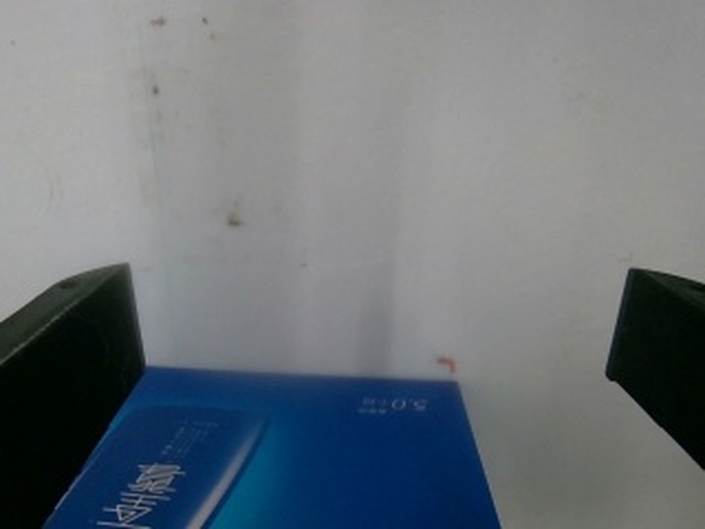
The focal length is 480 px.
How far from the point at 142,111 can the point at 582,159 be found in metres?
0.22

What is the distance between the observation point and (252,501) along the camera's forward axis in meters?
0.17

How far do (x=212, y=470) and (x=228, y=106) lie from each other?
6.58 inches

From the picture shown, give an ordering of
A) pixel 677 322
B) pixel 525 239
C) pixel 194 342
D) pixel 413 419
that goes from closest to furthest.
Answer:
pixel 677 322 → pixel 413 419 → pixel 525 239 → pixel 194 342

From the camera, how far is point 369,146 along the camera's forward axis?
0.24m

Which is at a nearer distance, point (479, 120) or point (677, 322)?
point (677, 322)

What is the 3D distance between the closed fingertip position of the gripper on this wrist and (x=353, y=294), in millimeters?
140

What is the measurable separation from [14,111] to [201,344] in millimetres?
159

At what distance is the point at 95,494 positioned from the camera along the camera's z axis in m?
0.17

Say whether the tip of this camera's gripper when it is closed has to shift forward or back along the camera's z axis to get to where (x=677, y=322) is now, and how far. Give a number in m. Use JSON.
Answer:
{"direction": "back", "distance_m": 0.032}

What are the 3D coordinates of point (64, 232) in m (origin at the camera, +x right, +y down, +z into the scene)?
(-0.159, -0.018, 0.255)

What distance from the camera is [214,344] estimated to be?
266mm

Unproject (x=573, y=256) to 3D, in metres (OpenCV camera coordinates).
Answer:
(0.109, -0.004, 0.243)

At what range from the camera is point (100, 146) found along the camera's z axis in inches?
9.57

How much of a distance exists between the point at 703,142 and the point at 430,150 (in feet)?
0.41

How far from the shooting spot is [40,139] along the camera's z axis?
0.24 meters

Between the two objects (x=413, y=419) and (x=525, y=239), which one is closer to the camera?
(x=413, y=419)

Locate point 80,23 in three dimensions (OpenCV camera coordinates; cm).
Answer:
(-13.5, -12.0, 22.9)

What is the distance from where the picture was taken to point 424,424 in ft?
0.71

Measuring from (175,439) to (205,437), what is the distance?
0.043 feet

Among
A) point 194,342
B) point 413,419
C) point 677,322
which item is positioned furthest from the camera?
point 194,342

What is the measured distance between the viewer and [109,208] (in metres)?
0.25

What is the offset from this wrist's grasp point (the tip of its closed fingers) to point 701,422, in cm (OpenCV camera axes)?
(5.2, 1.7, -3.6)

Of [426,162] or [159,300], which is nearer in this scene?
[426,162]

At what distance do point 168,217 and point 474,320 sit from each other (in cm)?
17.1

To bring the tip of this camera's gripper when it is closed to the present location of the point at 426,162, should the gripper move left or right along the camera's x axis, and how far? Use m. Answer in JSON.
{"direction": "right", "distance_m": 0.032}

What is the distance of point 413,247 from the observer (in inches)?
9.69
